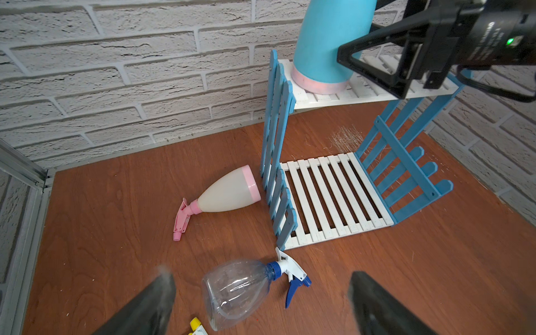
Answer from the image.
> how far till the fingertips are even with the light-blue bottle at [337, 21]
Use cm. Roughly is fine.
18
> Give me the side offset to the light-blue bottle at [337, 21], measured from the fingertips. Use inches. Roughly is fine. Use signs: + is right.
+3
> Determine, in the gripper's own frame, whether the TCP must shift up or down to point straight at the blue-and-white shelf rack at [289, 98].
up
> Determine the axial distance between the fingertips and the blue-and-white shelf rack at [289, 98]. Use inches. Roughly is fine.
8
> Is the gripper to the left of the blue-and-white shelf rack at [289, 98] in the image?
yes
